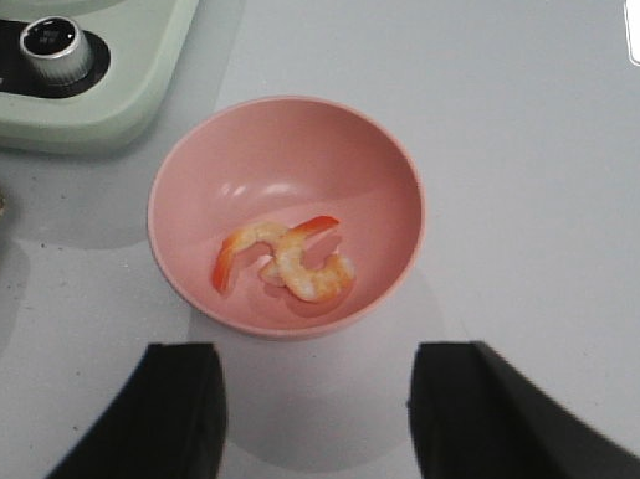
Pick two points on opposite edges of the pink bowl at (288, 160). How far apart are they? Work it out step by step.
Physical size ≈ 13.0 cm
Edge pixels: (148, 217), (423, 217)
Size in pixels = 423 - 148 = 275 px
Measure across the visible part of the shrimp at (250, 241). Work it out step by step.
Physical size ≈ 4.6 cm
Edge pixels: (212, 277), (273, 222)
Size in pixels = √((273 - 212)² + (277 - 222)²) = 82 px
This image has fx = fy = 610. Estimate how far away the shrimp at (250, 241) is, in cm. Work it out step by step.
Depth = focal length · physical size / size in pixels = 610 · 4.6 / 82 = 34.2 cm
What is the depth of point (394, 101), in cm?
40.1
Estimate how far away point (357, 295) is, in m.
0.312
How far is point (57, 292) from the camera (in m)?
0.338
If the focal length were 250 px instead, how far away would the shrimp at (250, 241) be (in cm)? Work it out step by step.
Depth = focal length · physical size / size in pixels = 250 · 4.6 / 82 = 14.0 cm
